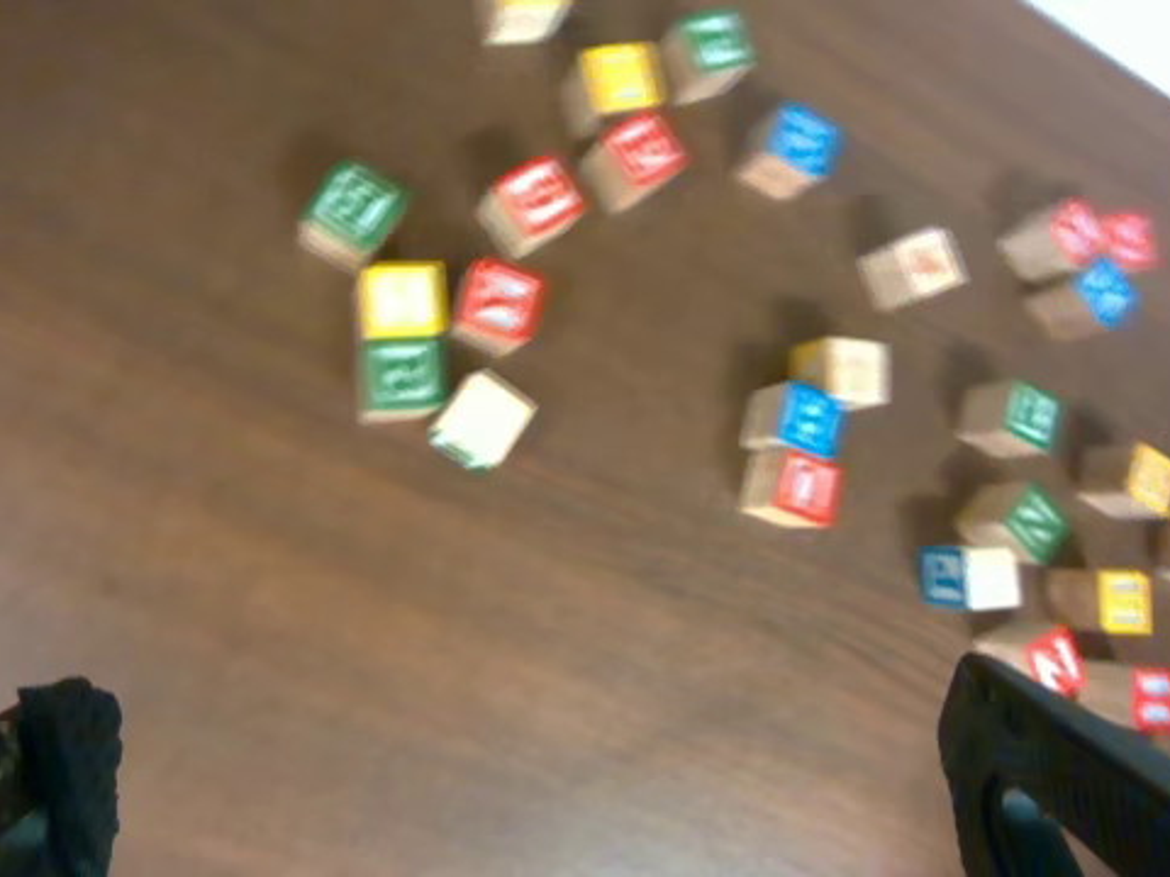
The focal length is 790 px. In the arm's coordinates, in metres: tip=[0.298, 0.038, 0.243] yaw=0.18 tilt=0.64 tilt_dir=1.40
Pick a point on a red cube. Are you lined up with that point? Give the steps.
Red cube: at (500, 291)
Going straight down, the gripper lands at: (354, 596)
Error right in the picture: about 0.055 m
Error up in the picture: about 0.131 m
Picture right, in the arm's axes = (cos(yaw), sin(yaw)) = (cos(0.18), sin(0.18)) = (0.984, 0.179)
Picture up, in the arm's axes = (-sin(yaw), cos(yaw)) = (-0.179, 0.984)
Move = error right * picture right + error up * picture up = 0.055 * (0.984, 0.179) + 0.131 * (-0.179, 0.984) = (0.031, 0.139) m
Goal = tip + move = (0.298, 0.038) + (0.031, 0.139) = (0.329, 0.177) m
Length of the move = sqrt(0.031^2 + 0.139^2) = 0.142 m
Lined up (within 0.02 m)? 0.142 >= 0.02, so no
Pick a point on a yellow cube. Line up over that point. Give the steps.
Yellow cube: at (398, 283)
Going straight down, the gripper lands at: (354, 596)
Error right in the picture: about 0.011 m
Error up in the picture: about 0.130 m
Picture right, in the arm's axes = (cos(yaw), sin(yaw)) = (cos(0.18), sin(0.18)) = (0.984, 0.179)
Picture up, in the arm's axes = (-sin(yaw), cos(yaw)) = (-0.179, 0.984)
Move = error right * picture right + error up * picture up = 0.011 * (0.984, 0.179) + 0.130 * (-0.179, 0.984) = (-0.012, 0.130) m
Goal = tip + move = (0.298, 0.038) + (-0.012, 0.130) = (0.286, 0.168) m
Length of the move = sqrt((-0.012)^2 + 0.130^2) = 0.131 m
Already lined up (within 0.02 m)? 0.131 >= 0.02, so no
